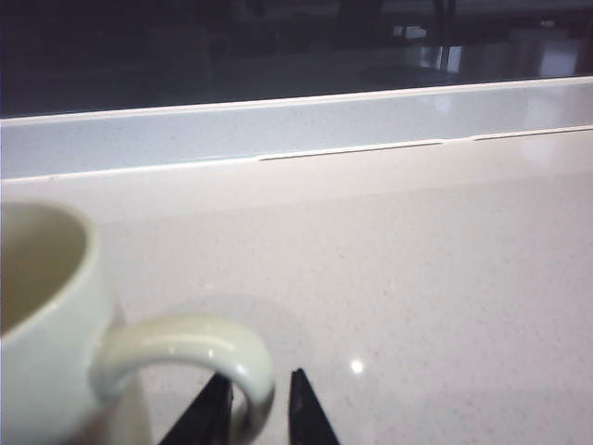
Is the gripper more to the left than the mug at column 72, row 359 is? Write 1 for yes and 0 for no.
0

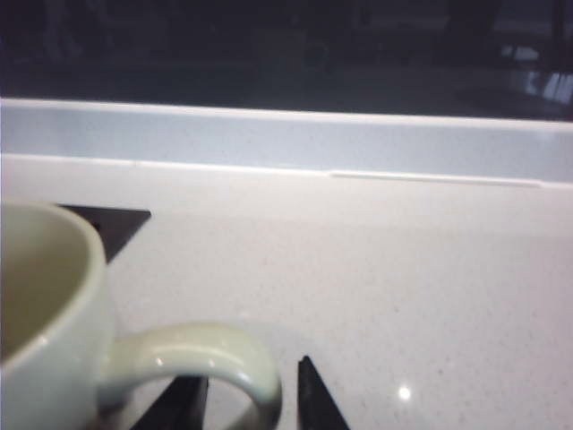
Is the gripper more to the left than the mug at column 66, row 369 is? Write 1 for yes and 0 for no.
0

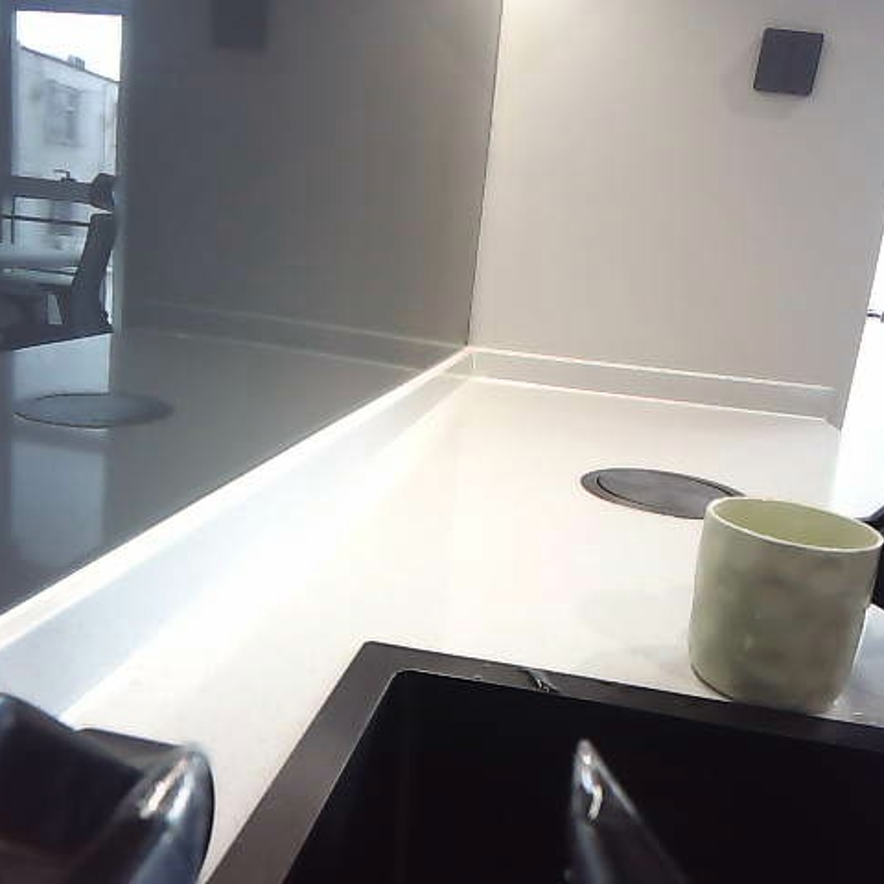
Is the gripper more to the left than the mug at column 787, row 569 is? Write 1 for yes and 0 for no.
1

